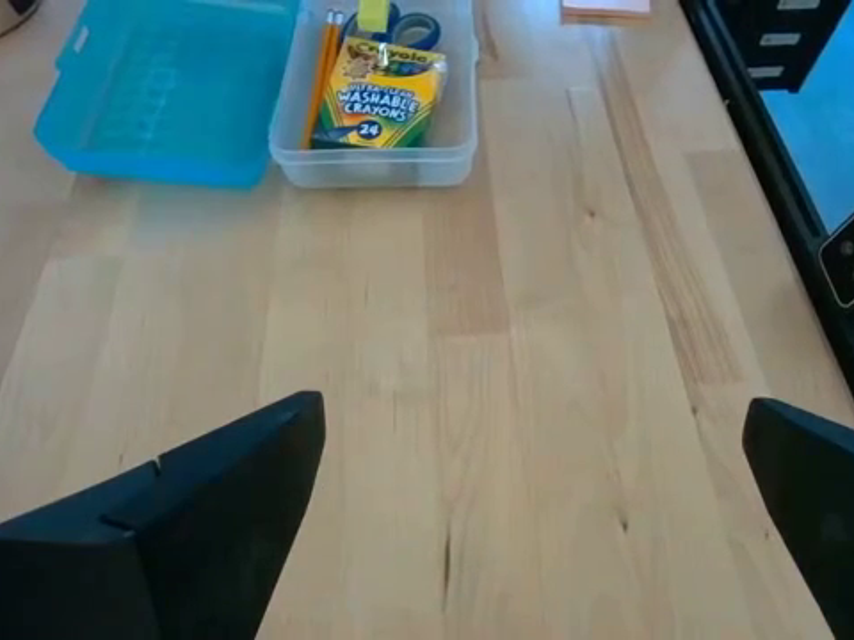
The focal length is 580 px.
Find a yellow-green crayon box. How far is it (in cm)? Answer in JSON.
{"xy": [381, 96], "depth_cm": 38.0}
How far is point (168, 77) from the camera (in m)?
0.42
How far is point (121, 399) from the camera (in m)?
0.31
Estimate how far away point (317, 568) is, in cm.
26.9
